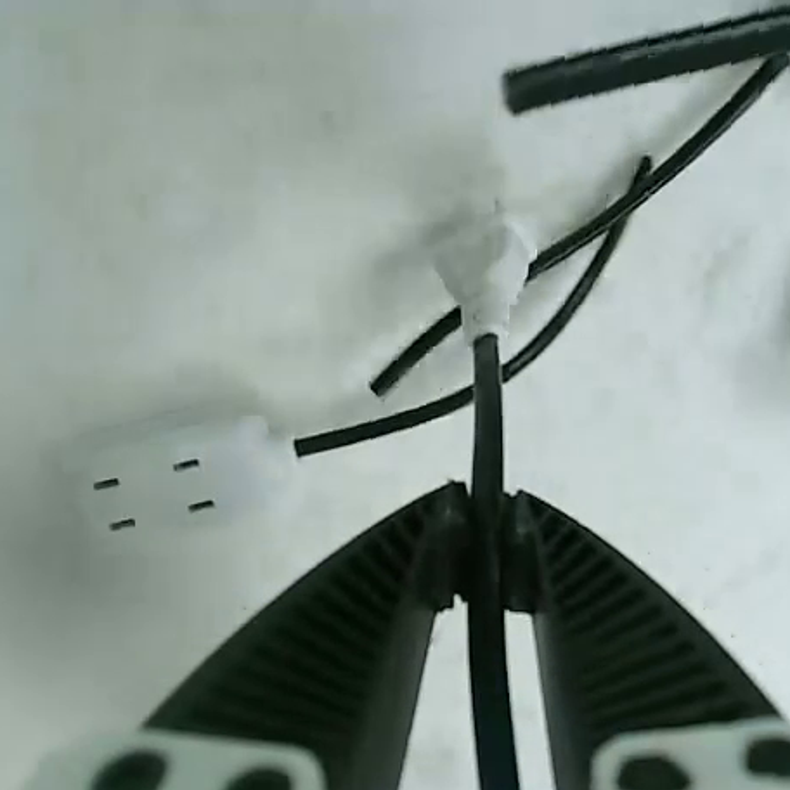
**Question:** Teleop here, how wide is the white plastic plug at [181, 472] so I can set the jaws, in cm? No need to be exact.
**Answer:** Just about 3 centimeters.

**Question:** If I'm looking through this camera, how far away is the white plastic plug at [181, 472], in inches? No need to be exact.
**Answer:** Close to 8 inches.

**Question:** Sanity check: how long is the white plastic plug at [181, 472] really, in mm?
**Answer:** About 59 millimeters, I think.

